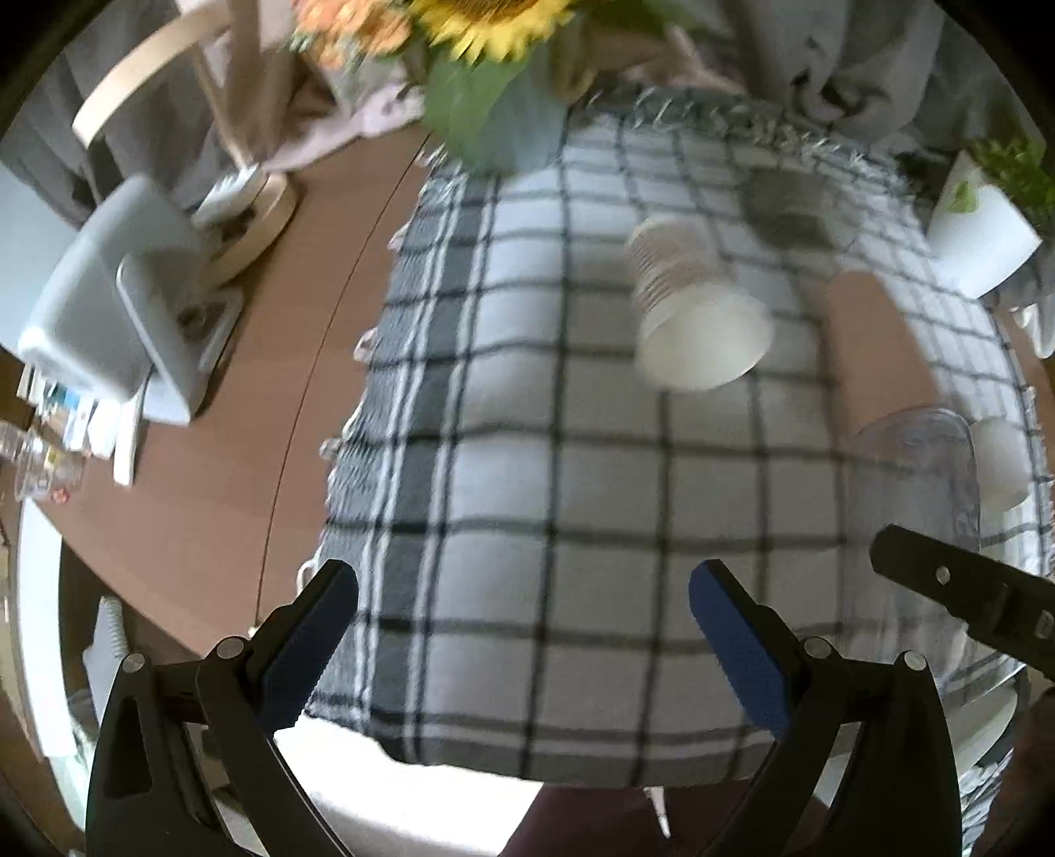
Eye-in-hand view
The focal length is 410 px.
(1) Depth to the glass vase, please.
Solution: 10.4 in.
